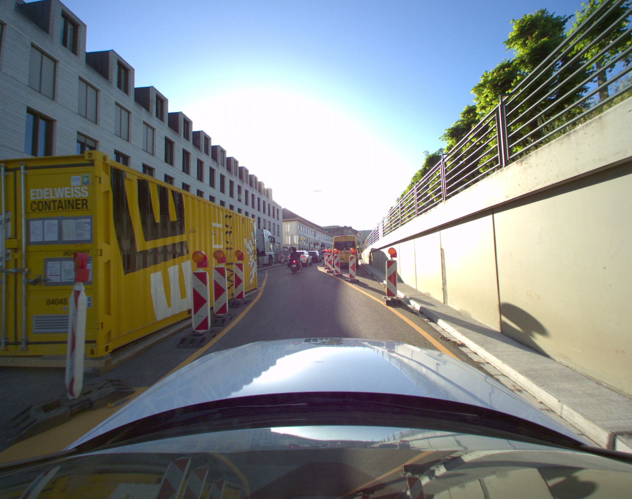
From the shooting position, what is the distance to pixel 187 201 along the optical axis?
4.90 meters

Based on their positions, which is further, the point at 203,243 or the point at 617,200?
the point at 203,243

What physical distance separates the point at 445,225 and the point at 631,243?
3.51m

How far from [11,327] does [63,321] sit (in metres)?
0.72

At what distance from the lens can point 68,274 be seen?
3.16 metres

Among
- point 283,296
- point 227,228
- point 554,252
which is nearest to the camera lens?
point 554,252

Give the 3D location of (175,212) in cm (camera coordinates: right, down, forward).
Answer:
(-275, -66, 447)

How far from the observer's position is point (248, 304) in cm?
661

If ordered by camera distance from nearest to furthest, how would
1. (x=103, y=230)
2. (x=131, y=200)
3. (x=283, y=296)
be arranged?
1. (x=103, y=230)
2. (x=131, y=200)
3. (x=283, y=296)

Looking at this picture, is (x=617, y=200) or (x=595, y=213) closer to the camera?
(x=617, y=200)

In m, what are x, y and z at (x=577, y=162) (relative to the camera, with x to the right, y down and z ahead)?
(2.60, -0.85, 2.39)

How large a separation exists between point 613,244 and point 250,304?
6.63 metres

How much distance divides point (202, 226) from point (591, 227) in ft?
20.0

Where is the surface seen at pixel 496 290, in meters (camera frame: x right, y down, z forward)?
(2.86, 0.68, 3.84)

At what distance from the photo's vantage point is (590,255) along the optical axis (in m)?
2.40

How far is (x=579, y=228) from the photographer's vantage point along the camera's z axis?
250 cm

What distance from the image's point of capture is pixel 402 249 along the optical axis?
9.35 metres

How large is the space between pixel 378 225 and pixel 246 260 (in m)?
10.8

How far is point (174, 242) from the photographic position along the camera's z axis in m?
4.46

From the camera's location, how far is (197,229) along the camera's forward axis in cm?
515

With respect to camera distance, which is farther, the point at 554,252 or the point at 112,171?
the point at 112,171

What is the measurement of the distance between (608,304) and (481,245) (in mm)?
1975

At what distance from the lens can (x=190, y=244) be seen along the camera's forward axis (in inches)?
186
